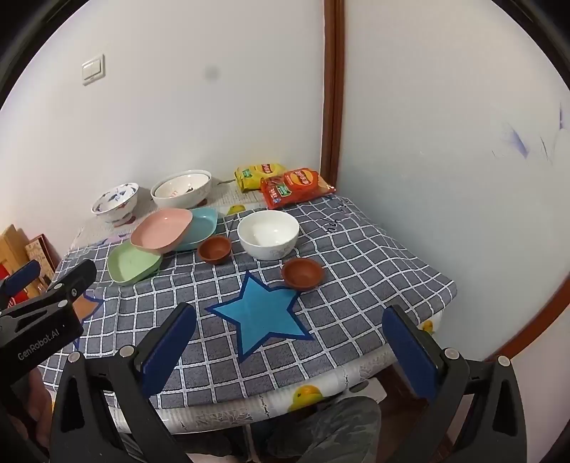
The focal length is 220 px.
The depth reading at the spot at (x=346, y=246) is 41.1 cm.
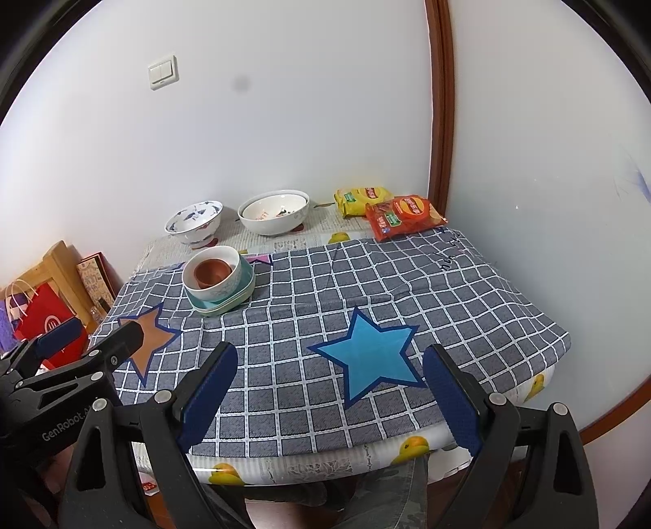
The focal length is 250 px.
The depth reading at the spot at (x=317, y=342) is 33.3 cm.
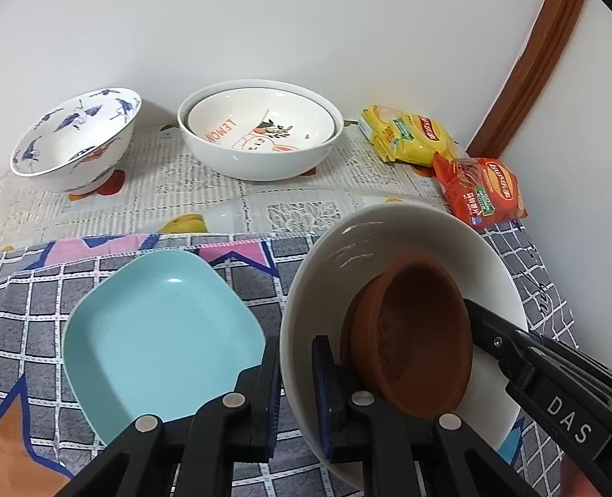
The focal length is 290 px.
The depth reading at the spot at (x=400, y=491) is 4.0 cm.
